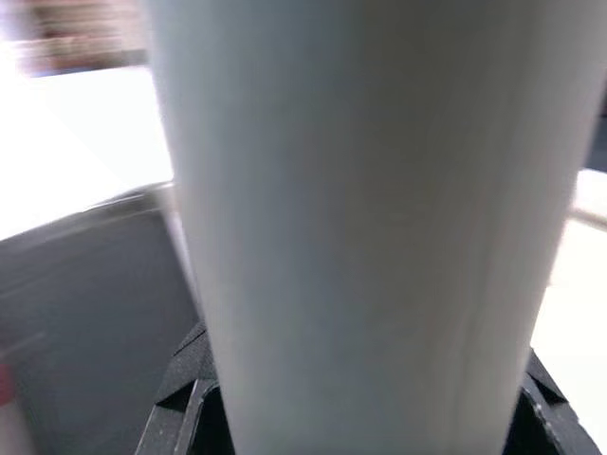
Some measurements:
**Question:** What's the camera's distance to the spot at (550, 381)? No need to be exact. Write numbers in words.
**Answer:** Seven centimetres

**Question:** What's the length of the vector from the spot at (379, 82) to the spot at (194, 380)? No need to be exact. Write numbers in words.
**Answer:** Six centimetres

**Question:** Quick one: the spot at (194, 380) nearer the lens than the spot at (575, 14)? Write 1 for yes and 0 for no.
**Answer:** 0

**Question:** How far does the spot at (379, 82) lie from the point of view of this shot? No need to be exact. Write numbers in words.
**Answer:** Four centimetres

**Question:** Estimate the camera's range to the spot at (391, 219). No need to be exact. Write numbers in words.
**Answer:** Four centimetres

